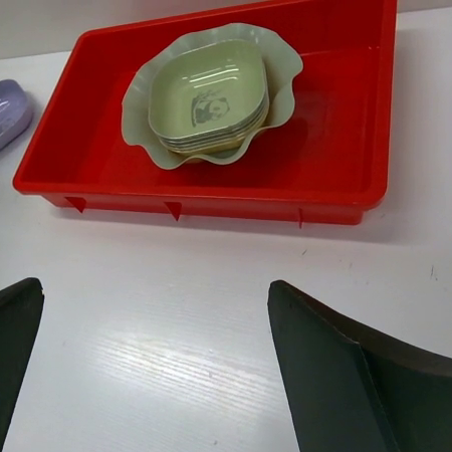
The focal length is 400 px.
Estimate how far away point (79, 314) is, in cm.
48.1
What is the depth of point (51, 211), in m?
0.575
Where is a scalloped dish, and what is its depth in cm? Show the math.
Location: (283, 62)
Opposite edges: (144, 148), (282, 40)
Size in pixels = √((282 − 144)² + (148 − 40)²) = 175 px
Actual size ≈ 20.9 cm
Distance from the camera = focal length × actual size ÷ size in pixels = 400 × 20.9 ÷ 175 = 47.8 cm
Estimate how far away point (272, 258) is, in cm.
42.7
